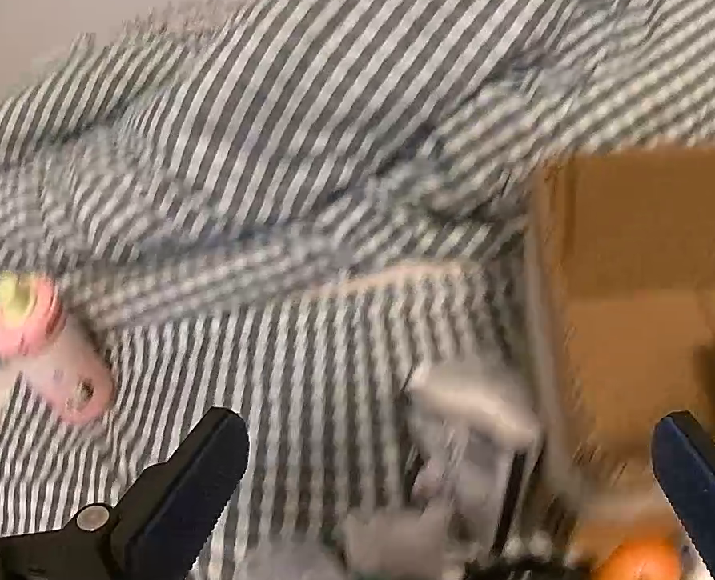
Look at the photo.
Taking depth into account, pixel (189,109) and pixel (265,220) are 5 in apart.
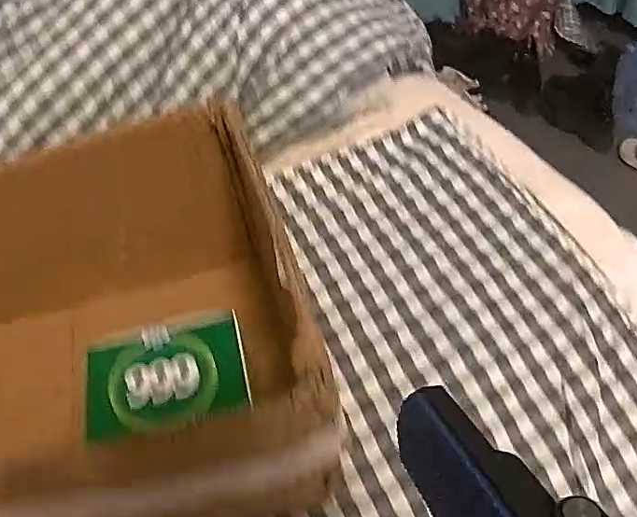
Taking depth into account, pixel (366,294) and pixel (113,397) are 8 in apart.
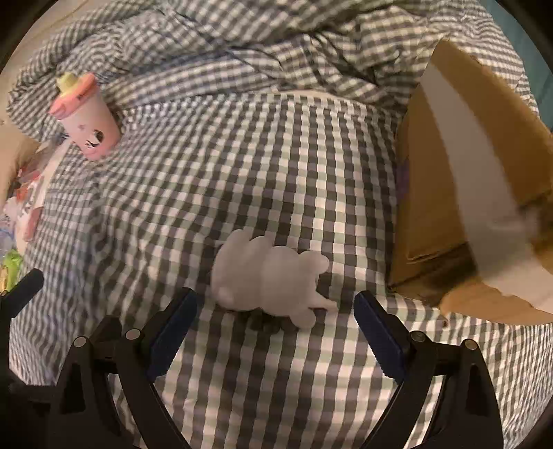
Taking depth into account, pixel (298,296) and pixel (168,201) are 6 in apart.
